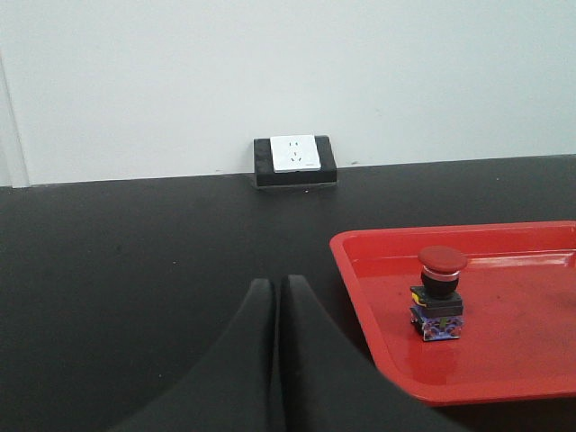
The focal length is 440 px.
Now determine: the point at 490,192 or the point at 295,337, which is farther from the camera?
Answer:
point at 490,192
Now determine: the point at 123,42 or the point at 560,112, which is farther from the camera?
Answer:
point at 560,112
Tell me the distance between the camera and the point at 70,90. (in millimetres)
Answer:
795
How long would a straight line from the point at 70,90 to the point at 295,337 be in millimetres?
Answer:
828
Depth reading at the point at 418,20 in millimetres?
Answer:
812
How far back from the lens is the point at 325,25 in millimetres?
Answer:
799
